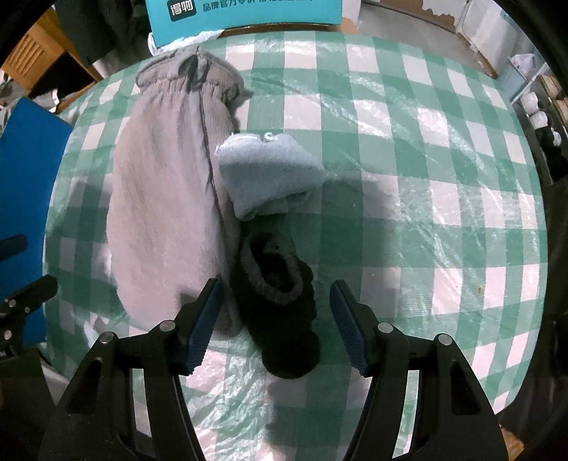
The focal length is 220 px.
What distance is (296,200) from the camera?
134mm

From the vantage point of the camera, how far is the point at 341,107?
153mm

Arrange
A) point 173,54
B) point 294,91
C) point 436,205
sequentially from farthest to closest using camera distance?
point 294,91, point 436,205, point 173,54

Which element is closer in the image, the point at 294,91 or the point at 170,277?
the point at 170,277

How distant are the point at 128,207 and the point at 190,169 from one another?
1.95 inches

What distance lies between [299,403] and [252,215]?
0.131m

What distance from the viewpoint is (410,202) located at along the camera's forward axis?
0.139 m

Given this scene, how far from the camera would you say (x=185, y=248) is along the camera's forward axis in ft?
0.403

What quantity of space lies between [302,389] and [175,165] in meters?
0.169

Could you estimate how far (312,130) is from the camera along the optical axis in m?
0.156

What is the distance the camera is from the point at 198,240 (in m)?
0.124

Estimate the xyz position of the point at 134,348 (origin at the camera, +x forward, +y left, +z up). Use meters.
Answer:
(0.062, 0.054, -0.046)

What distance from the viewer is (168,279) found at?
12.1 centimetres

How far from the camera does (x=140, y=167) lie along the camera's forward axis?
11.9cm

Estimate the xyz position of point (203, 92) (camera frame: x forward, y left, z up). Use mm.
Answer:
(122, 48, 93)

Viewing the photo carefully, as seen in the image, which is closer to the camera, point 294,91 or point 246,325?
point 246,325

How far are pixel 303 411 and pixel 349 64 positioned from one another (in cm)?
28.4

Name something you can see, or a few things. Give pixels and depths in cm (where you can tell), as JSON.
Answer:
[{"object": "black sock", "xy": [280, 305]}, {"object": "grey mitten", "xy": [163, 199], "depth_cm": 12.3}, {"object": "blue sock", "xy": [270, 174], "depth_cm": 10.7}]
